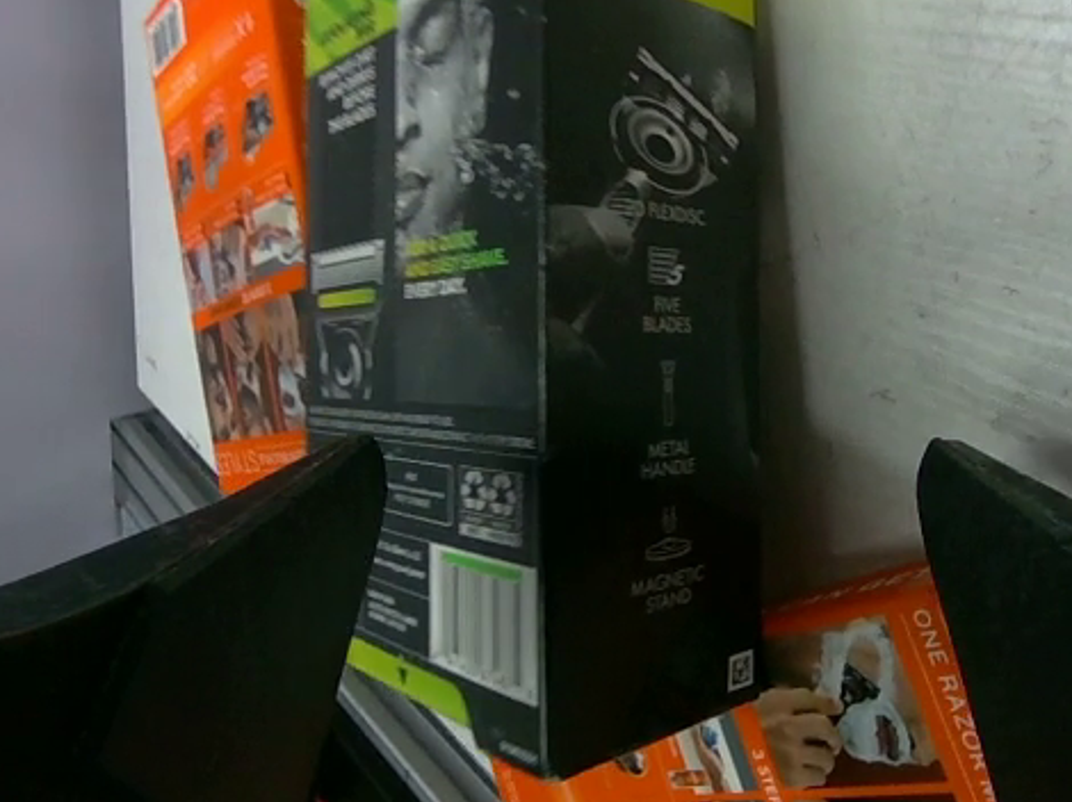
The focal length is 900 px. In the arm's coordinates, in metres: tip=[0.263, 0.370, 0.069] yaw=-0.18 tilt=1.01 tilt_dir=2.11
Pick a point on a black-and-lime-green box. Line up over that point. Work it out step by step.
Black-and-lime-green box: pixel (532, 158)
Where the gripper would land: (843, 387)
Offset right in the image ≈ -0.018 m
Offset up in the image ≈ 0.048 m
Image right, in the arm's axes = (cos(yaw), sin(yaw)) = (cos(-0.18), sin(-0.18)) = (0.984, -0.179)
Image up, in the arm's axes = (-sin(yaw), cos(yaw)) = (0.179, 0.984)
Move = offset right · image right + offset up · image up = -0.018 · (0.984, -0.179) + 0.048 · (0.179, 0.984) = (-0.009, 0.050) m
Goal = tip + move = (0.263, 0.370) + (-0.009, 0.050) = (0.254, 0.420) m
Length of the move = √((-0.009)² + 0.050²) = 0.051 m
Already lined up (within 0.02 m)? 0.051 ≥ 0.02, so no
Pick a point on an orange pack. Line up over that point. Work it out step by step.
Orange pack: pixel (224, 33)
Where the gripper would land: (843, 387)
Offset right in the image ≈ -0.192 m
Offset up in the image ≈ 0.086 m
Image right, in the arm's axes = (cos(yaw), sin(yaw)) = (cos(-0.18), sin(-0.18)) = (0.984, -0.179)
Image up, in the arm's axes = (-sin(yaw), cos(yaw)) = (0.179, 0.984)
Move = offset right · image right + offset up · image up = -0.192 · (0.984, -0.179) + 0.086 · (0.179, 0.984) = (-0.174, 0.119) m
Goal = tip + move = (0.263, 0.370) + (-0.174, 0.119) = (0.089, 0.489) m
Length of the move = √((-0.174)² + 0.119²) = 0.211 m
Already lined up (within 0.02 m)? 0.211 ≥ 0.02, so no
